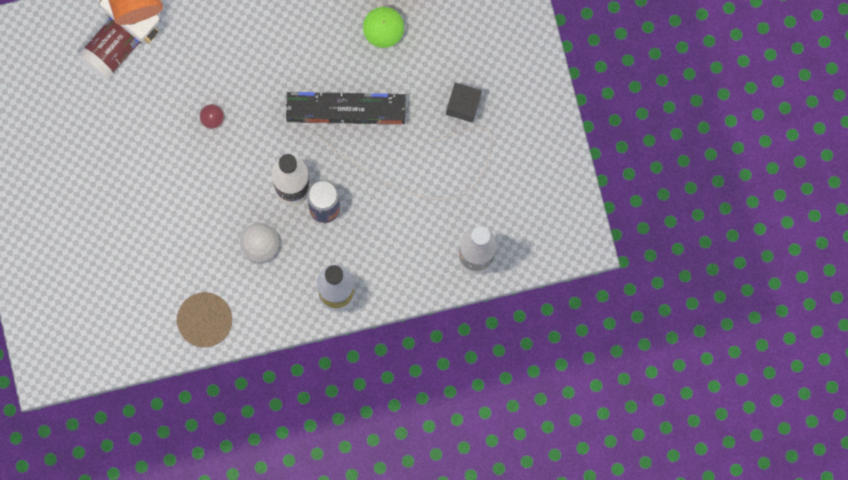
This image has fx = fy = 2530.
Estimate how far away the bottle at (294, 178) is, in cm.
421.7
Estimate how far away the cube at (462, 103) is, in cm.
431.6
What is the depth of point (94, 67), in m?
4.130
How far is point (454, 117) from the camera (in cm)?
436.4
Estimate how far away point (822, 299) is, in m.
5.275
